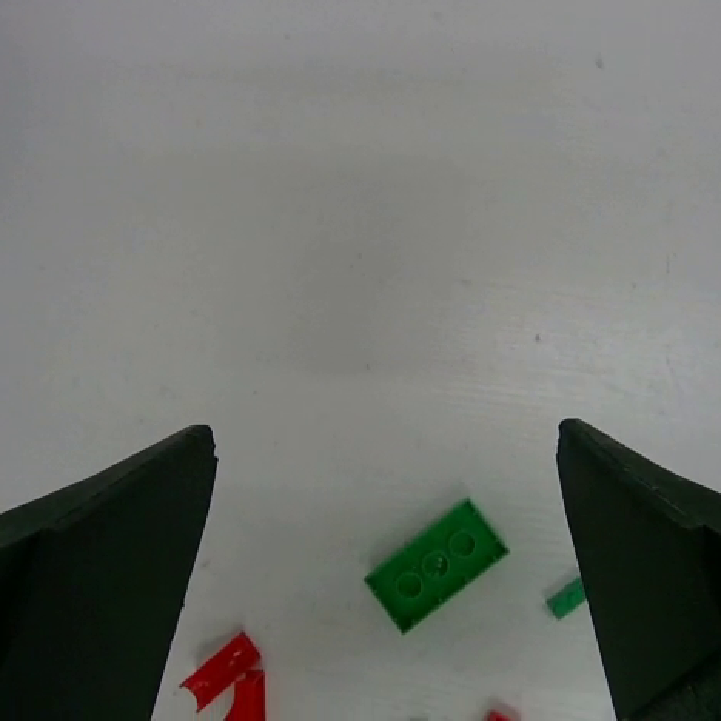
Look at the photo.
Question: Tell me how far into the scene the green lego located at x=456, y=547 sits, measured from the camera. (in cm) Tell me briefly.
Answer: Maybe 29.0cm.

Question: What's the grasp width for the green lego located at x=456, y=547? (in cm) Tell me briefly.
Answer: Something like 3.1cm.

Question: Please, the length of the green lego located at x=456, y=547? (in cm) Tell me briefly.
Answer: Around 6.3cm, longest side.

